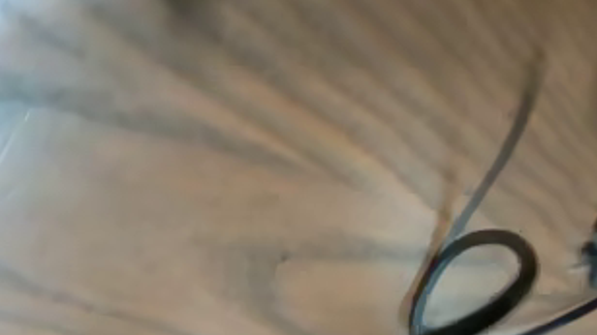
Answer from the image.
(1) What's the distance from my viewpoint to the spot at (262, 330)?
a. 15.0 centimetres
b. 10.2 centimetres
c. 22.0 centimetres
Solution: c
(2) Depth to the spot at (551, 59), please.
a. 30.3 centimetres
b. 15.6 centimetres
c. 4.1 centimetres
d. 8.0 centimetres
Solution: b
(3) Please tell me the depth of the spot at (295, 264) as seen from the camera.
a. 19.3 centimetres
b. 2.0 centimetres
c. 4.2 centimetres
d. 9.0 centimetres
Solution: a
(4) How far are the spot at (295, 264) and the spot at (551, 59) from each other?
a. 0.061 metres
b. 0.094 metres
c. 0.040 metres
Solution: b
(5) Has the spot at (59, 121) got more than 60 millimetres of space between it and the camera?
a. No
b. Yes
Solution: b
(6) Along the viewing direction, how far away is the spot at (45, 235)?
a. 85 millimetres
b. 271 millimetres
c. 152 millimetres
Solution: c
